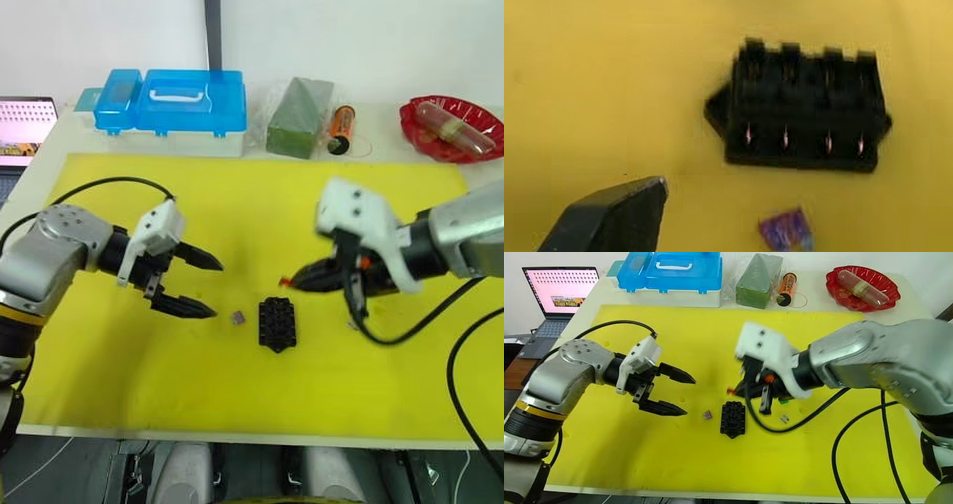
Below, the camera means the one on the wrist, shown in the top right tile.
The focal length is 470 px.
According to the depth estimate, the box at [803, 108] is 19.0 cm from the camera.
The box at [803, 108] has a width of 5.1 cm.
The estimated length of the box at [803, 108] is 7.6 cm.
